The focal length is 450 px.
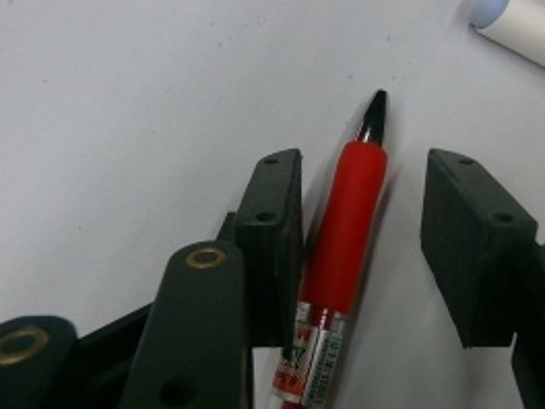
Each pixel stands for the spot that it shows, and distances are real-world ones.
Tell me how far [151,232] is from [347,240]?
0.158 feet

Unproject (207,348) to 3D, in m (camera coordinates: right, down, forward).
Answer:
(-0.007, 0.017, 0.054)

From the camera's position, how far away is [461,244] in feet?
0.245

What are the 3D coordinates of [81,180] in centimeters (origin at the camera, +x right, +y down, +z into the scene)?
(-4.7, -0.6, 11.9)

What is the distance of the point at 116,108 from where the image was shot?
0.123m

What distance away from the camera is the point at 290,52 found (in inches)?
4.77

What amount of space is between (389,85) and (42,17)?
9.8 centimetres

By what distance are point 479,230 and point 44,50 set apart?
0.401ft

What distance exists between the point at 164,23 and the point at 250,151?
0.150 feet

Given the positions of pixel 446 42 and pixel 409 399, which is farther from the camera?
pixel 446 42

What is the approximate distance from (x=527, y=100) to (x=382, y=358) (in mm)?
75

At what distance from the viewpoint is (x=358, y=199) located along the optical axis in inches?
3.84

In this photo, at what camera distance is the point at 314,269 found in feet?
0.312

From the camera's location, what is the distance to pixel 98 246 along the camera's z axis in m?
0.113

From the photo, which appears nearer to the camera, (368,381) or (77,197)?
(368,381)

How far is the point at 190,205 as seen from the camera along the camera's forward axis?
0.113 m

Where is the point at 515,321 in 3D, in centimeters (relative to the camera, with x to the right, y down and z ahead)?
(4.0, 1.9, 7.0)

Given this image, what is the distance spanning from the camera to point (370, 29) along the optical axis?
0.394 feet

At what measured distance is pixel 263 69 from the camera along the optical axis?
12.1 cm

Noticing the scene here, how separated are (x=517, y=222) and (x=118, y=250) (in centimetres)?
8.8

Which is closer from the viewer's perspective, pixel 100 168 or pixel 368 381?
pixel 368 381
